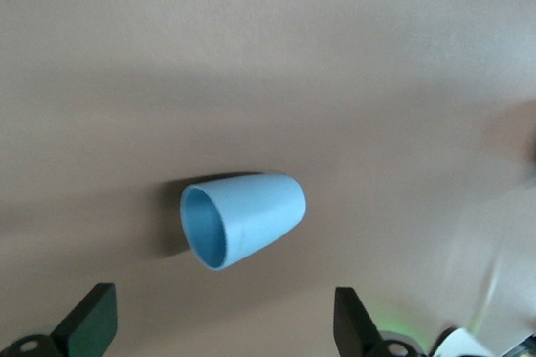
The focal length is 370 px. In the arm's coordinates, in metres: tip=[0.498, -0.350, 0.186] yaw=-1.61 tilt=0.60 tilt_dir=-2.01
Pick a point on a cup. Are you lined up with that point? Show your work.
Cup: pixel (244, 219)
Where the gripper would land, going straight down: (118, 184)
Error right in the image ≈ 0.084 m
Error up in the image ≈ -0.028 m
Image right, in the arm's axes = (cos(yaw), sin(yaw)) = (cos(-1.61), sin(-1.61)) = (-0.039, -0.999)
Image up, in the arm's axes = (-sin(yaw), cos(yaw)) = (0.999, -0.039)
Move = error right × image right + error up × image up = 0.084 × (-0.039, -0.999) + (-0.028) × (0.999, -0.039) = (-0.031, -0.083) m
Goal = tip + move = (0.498, -0.350) + (-0.031, -0.083) = (0.467, -0.433) m
Distance to move = √((-0.031)² + (-0.083)²) = 0.089 m
Lined up (within 0.02 m)? 0.089 ≥ 0.02, so no
